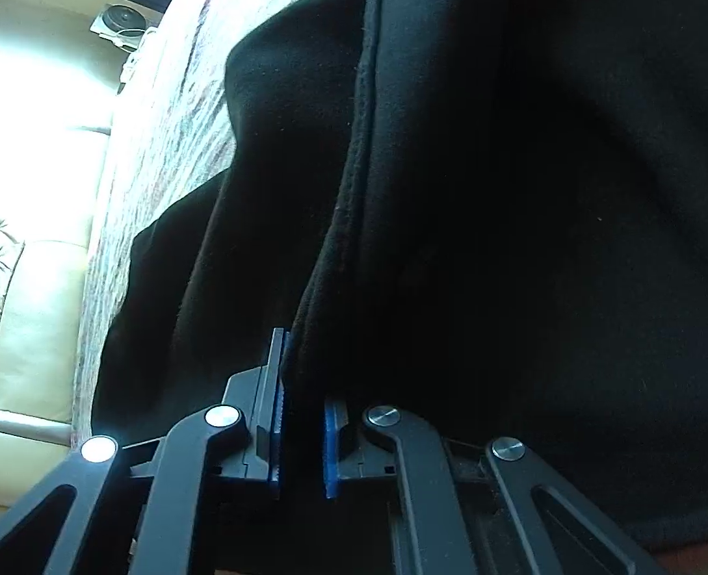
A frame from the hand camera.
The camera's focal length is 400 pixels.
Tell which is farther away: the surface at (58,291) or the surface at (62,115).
The surface at (62,115)
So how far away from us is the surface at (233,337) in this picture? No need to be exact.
Approx. 16 centimetres
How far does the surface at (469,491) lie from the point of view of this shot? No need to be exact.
Approx. 7 centimetres
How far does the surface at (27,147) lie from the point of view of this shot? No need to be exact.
Approx. 123 centimetres
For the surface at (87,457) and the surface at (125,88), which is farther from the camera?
The surface at (125,88)
